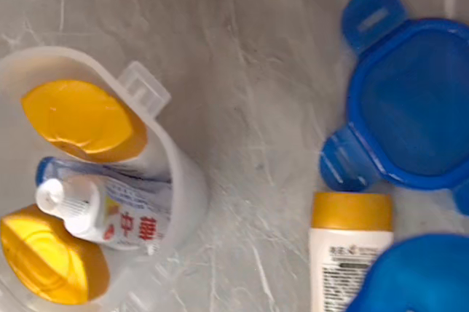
how far away is the toothpaste tube at (116, 214) from the camera in this shot
Roughly is fine. 18 cm.
Looking at the picture, what's the actual width of the toothpaste tube at (116, 214)? Roughly is fine. 3 cm.
